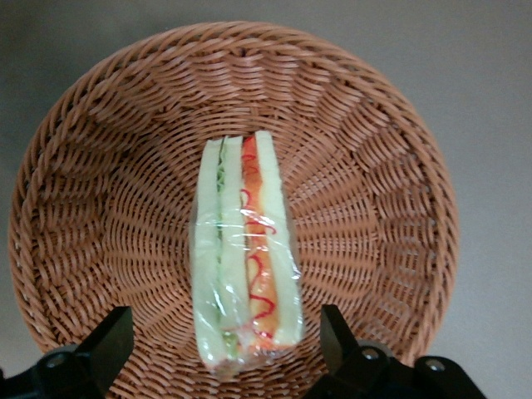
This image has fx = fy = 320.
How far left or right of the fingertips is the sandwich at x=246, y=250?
right by 1 mm
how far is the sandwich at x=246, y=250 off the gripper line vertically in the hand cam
up by 28 mm
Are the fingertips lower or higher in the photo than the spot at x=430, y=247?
lower
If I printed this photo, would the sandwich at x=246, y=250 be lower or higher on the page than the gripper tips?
higher
